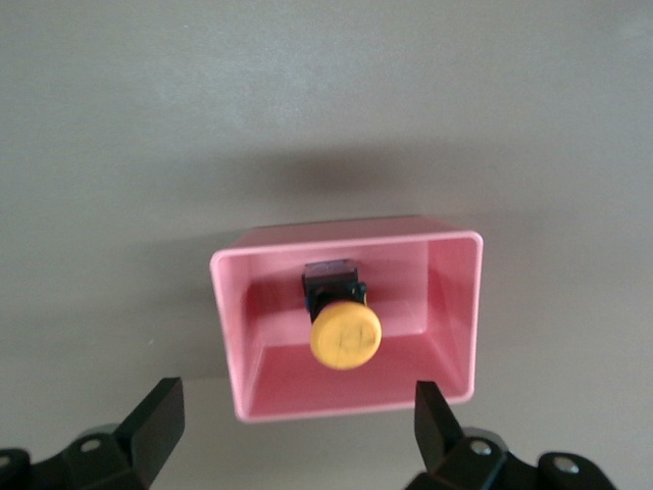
Tell me the distance from the viewpoint to pixel (65, 166). Measure in mm.
Answer: The camera is 251mm from pixel (65, 166).
What's the depth of the yellow button seen at (345, 333) in this frame? Measure in mm.
Answer: 208mm from the camera.
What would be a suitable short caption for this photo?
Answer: Yellow-topped button in a pink bin
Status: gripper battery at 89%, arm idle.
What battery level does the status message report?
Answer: The gripper battery is at 89%.
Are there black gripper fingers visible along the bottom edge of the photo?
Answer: Yes, two of them
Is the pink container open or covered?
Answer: Open
Estimate how far from the lens pixel (443, 267) is. Measure in mm.
Answer: About 258mm.
